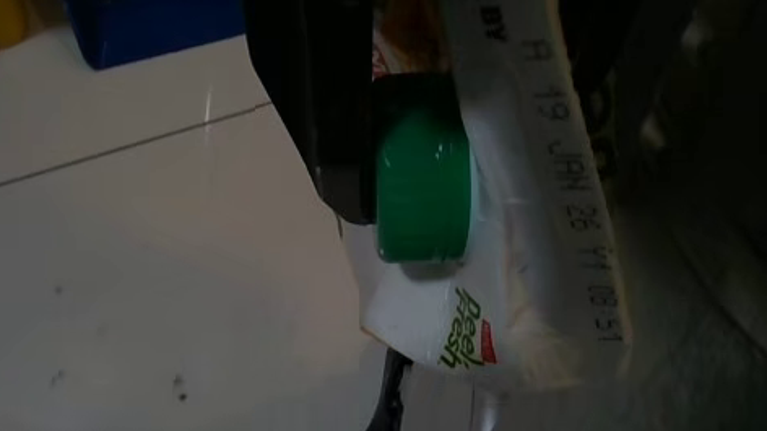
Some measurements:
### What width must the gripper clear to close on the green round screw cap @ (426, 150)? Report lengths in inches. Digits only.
0.5

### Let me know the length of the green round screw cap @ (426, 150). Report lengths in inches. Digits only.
0.8

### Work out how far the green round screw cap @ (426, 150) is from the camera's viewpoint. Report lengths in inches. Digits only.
3.2

